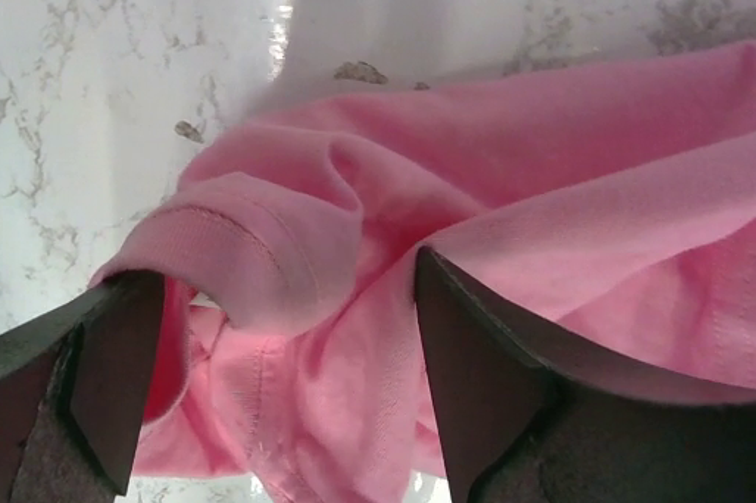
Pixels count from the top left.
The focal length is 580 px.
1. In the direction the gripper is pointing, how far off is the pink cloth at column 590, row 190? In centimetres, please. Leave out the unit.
1.0
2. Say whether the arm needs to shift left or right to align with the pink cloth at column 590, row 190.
right
